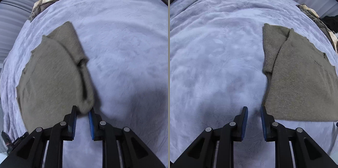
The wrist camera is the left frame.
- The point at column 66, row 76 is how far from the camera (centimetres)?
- Approximately 14.4 centimetres
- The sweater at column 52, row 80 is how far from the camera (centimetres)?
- Approximately 16.5 centimetres
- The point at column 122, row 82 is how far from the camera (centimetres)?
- Approximately 10.0 centimetres
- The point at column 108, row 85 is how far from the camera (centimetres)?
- Approximately 11.0 centimetres
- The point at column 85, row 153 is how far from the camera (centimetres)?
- Approximately 11.0 centimetres
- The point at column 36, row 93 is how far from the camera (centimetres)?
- Approximately 20.1 centimetres
